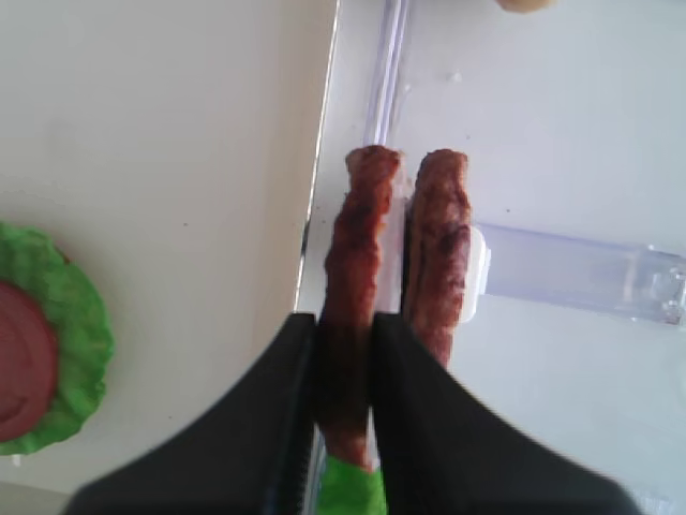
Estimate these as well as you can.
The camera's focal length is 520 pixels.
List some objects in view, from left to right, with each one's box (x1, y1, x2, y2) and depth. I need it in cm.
red tomato slice: [0, 282, 58, 442], 24.1 cm
green lettuce leaf: [0, 223, 114, 455], 24.7 cm
white tray: [0, 0, 334, 515], 25.3 cm
white tray: [299, 0, 686, 513], 24.5 cm
clear plastic bar: [478, 224, 686, 326], 25.5 cm

